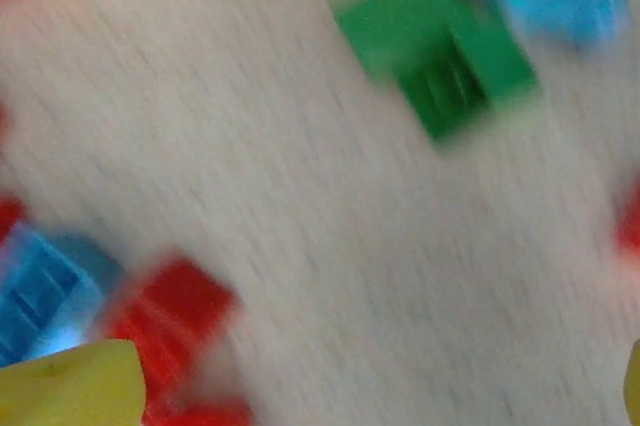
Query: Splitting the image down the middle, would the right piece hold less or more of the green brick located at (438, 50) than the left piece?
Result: more
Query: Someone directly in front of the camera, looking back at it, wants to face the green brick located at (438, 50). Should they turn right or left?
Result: left
